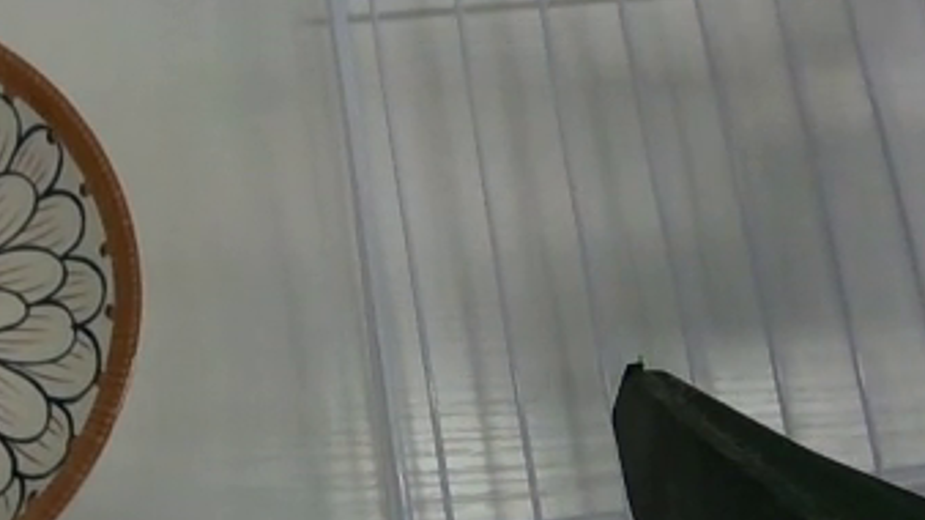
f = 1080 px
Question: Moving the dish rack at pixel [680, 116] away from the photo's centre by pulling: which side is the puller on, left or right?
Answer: Right.

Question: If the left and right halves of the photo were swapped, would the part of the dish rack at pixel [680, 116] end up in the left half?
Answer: Yes.

